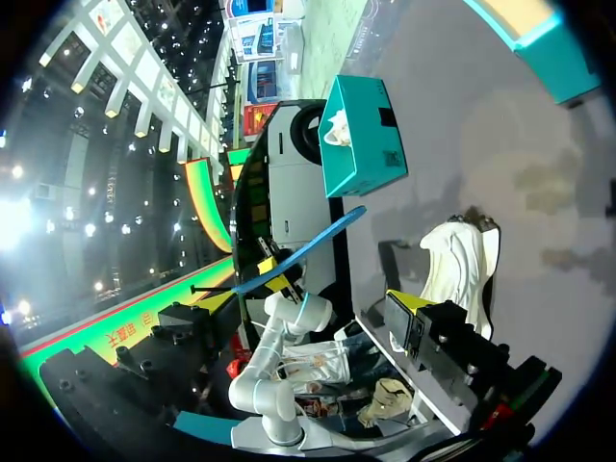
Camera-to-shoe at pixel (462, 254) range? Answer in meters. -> 0.21 m
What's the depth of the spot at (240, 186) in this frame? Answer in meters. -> 2.69 m
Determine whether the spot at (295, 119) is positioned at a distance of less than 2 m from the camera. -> no
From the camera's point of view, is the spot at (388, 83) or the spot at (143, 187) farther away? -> the spot at (143, 187)
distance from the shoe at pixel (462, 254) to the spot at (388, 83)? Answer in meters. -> 0.48 m
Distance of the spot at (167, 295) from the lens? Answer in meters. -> 4.84 m
